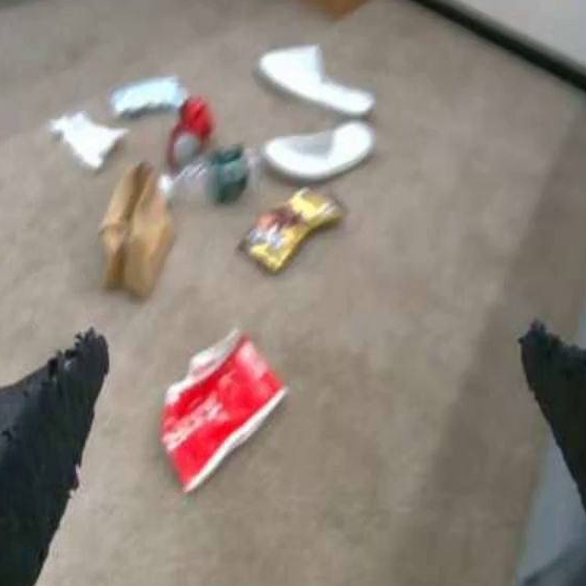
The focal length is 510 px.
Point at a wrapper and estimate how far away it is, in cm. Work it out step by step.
Location: (220, 407)
Edges: (166, 452), (262, 356)
Span in the image = √((262 - 166)² + (452 - 356)²) = 136 px
Physical span ≈ 15.8 cm
Depth = focal length · physical span / span in the image = 510 · 15.8 / 136 = 59.2 cm
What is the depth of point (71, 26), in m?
1.11
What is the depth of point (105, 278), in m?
0.69
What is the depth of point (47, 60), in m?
1.01
